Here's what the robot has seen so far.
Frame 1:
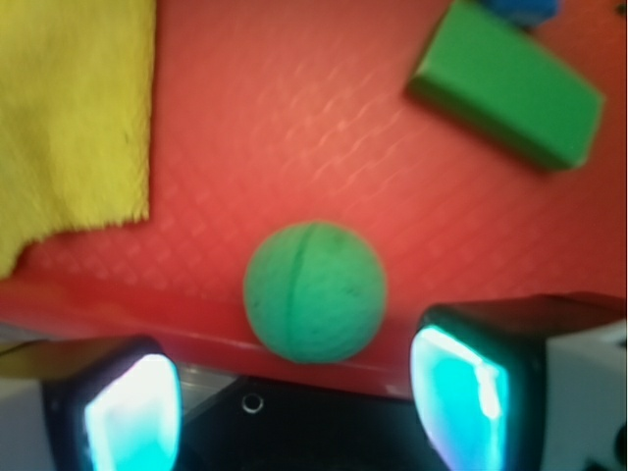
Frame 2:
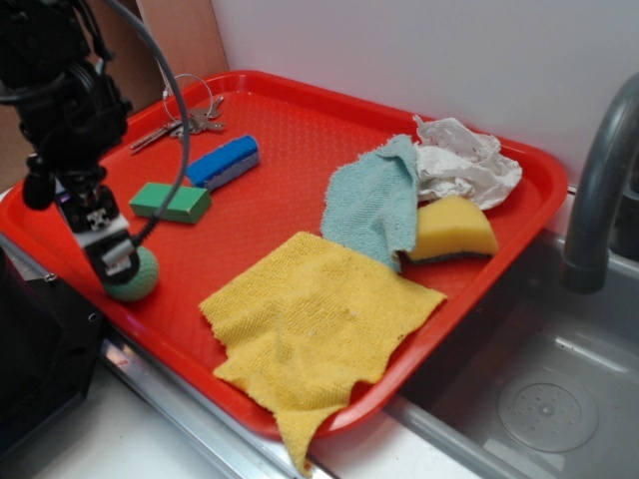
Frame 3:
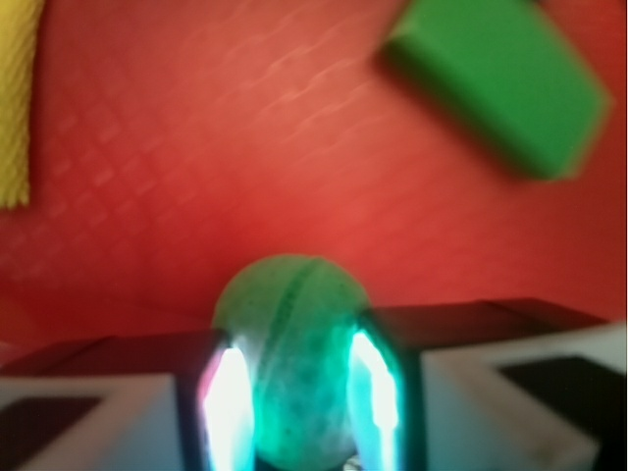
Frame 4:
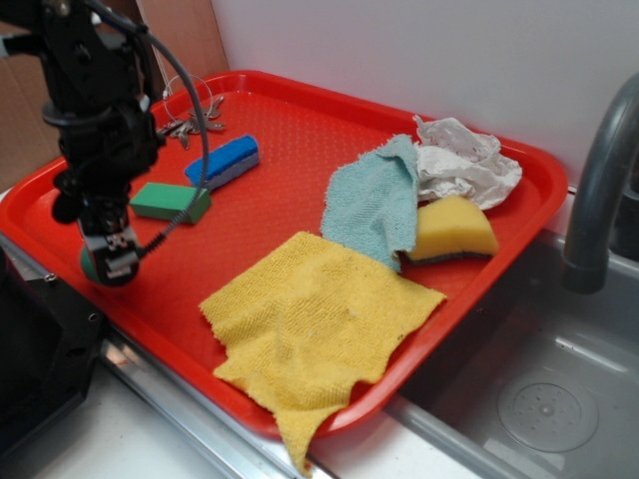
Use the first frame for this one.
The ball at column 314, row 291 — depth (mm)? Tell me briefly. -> Around 76 millimeters.
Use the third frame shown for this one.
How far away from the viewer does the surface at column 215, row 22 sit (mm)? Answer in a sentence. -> It's roughly 84 millimeters from the lens.
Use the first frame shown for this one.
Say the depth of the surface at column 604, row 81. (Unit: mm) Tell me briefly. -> Somewhere near 106 millimeters.
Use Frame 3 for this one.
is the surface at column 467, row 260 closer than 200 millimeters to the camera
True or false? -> true
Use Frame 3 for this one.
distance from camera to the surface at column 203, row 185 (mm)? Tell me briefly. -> 91 millimeters or so.
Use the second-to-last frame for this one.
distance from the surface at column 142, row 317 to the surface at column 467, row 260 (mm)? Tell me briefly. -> Somewhere around 102 millimeters.
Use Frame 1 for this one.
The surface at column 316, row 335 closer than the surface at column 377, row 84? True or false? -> true
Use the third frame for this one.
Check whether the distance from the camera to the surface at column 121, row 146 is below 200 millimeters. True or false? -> true
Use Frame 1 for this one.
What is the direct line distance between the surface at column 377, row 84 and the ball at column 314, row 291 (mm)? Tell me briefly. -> Straight line: 75 millimeters.
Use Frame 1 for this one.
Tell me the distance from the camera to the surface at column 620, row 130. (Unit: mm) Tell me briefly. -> About 107 millimeters.
